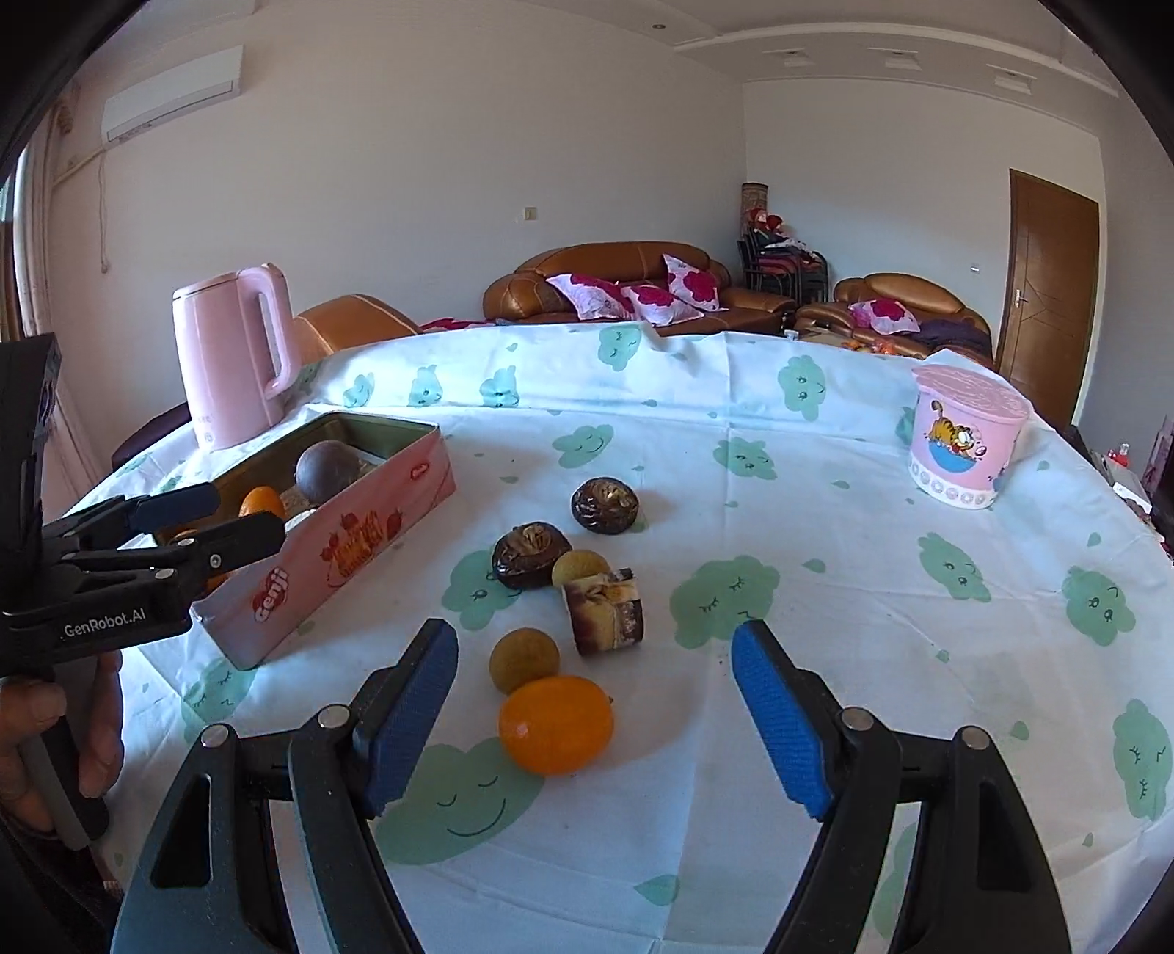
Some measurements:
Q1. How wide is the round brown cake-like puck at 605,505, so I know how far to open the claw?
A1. My estimate is 38 mm.

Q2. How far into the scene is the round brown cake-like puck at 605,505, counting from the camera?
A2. Roughly 250 mm.

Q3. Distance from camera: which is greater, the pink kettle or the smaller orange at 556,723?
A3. The pink kettle, I'd say.

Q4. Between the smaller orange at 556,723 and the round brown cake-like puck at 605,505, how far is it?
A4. About 139 mm.

